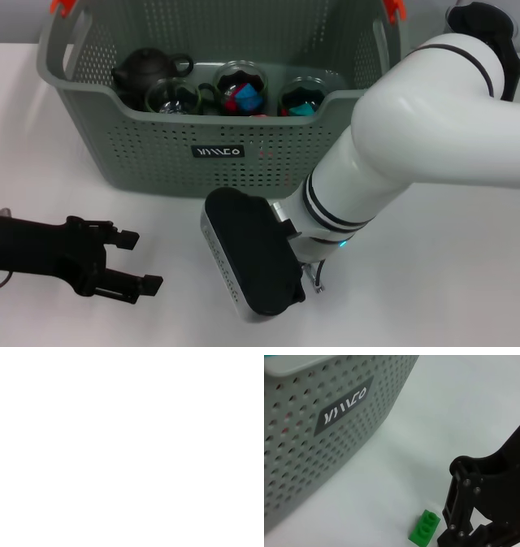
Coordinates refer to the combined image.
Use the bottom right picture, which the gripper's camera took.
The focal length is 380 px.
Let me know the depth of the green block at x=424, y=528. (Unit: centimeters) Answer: Approximately 30.7 centimeters
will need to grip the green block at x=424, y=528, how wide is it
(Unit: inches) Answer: Approximately 0.6 inches
